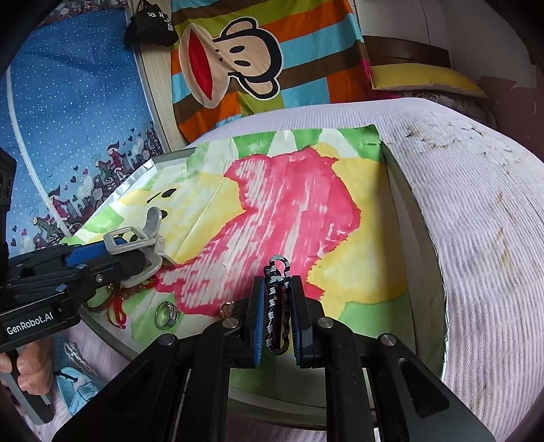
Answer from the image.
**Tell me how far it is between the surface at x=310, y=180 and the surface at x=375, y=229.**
8.3 centimeters

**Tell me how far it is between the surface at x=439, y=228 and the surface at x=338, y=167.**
11.6 centimeters

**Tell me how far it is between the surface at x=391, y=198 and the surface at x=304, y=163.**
9.8 centimeters

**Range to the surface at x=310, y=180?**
20.1 centimeters

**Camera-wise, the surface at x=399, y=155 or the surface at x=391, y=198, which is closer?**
the surface at x=391, y=198

